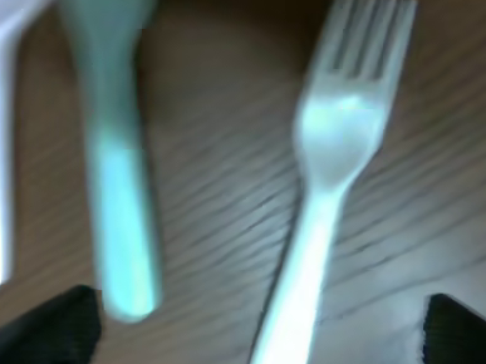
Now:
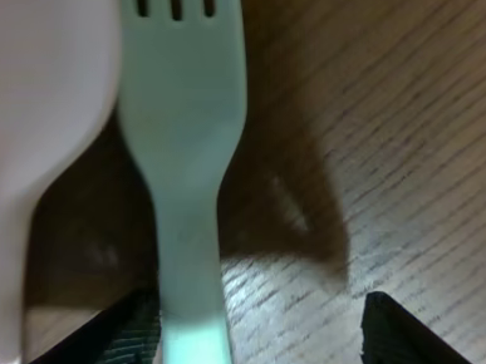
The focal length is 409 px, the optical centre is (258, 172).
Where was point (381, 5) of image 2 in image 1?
out of view
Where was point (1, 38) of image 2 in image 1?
out of view
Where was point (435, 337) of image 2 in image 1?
on the gripper
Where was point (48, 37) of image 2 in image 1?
out of view
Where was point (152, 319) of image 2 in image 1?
on the gripper
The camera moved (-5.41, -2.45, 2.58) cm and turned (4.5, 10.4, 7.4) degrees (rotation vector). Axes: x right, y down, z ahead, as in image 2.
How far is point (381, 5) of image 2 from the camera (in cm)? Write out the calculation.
Match in image 1: out of view, so can't triangulate
Estimated depth: about 8.5 cm
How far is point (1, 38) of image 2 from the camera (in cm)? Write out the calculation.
Match in image 1: out of view, so can't triangulate
Estimated depth: about 6.9 cm
